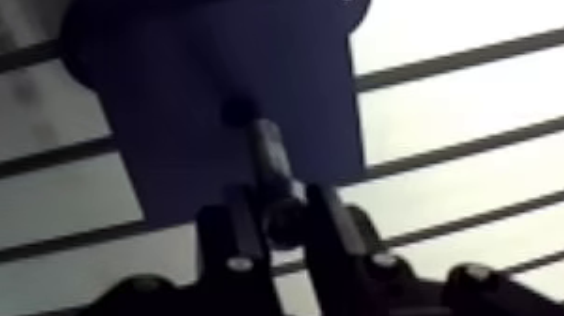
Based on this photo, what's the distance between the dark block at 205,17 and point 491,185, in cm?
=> 21.0 centimeters
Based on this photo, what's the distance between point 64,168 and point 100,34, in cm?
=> 12.6 centimeters
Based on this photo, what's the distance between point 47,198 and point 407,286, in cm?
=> 21.8 centimeters
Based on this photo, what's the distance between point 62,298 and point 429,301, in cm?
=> 26.7 centimeters
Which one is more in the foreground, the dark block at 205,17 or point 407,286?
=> Point 407,286
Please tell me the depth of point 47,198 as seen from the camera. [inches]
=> 12.2 inches
